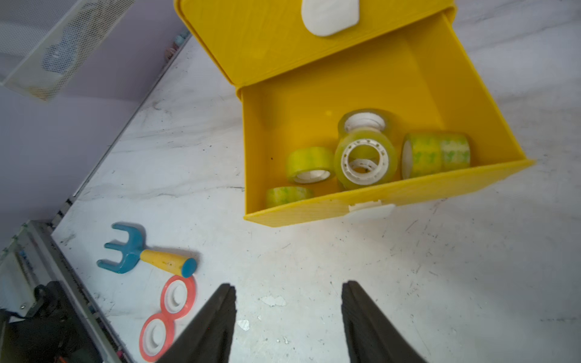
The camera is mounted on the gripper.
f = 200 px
Does the yellow-green tape roll seen at (309, 163) measure less than 2 centimeters from side to side? (yes/no)

no

Which of the matt yellow plastic drawer seen at (396, 64) and the yellow-green tape roll seen at (309, 163) is the camera farther from?

matt yellow plastic drawer

